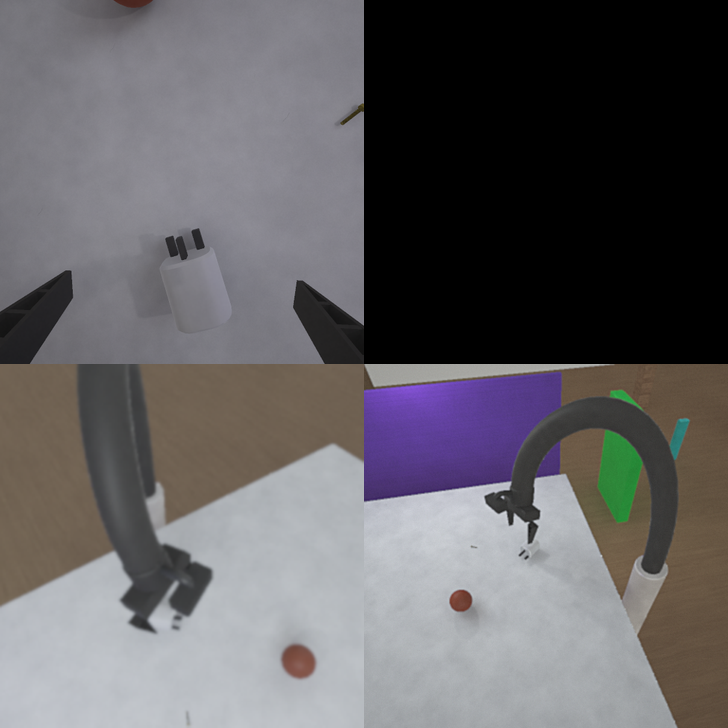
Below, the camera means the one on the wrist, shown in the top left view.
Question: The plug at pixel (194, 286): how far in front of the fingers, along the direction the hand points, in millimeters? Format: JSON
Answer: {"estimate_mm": 48}

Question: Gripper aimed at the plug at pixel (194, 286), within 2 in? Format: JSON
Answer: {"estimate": true}

